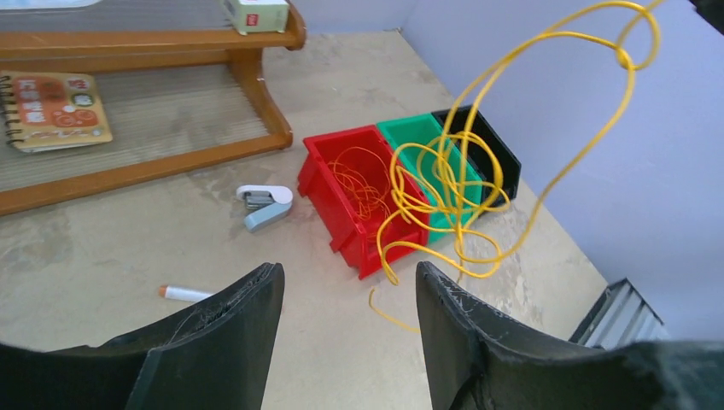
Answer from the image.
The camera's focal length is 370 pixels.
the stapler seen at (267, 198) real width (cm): 5.7
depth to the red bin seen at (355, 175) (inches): 21.3
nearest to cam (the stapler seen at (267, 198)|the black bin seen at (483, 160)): stapler
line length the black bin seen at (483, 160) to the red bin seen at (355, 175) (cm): 26.4
